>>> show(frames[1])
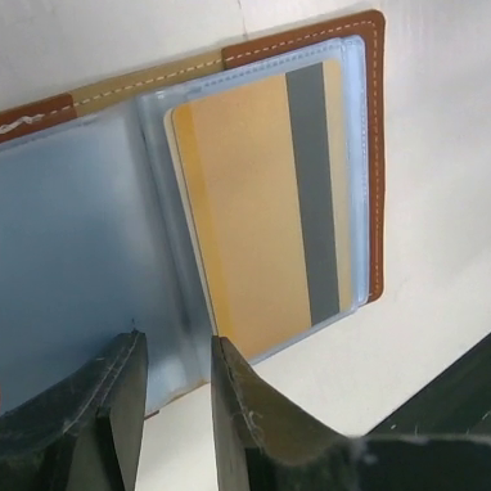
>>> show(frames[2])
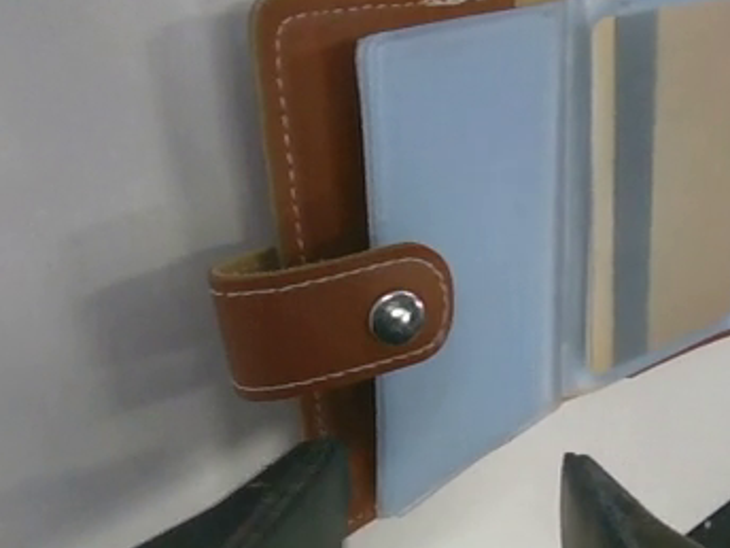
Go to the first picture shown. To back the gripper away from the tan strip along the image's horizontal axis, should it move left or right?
Left

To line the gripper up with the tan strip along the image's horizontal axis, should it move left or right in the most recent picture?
Right

